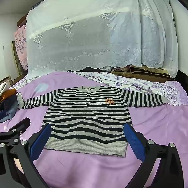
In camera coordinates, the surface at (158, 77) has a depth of 69.4 centimetres.
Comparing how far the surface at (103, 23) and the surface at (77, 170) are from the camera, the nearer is the surface at (77, 170).
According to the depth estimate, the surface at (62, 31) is 75.9 centimetres from the camera.
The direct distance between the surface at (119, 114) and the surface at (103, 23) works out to 80.4 centimetres.
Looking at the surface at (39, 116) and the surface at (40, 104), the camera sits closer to the surface at (39, 116).
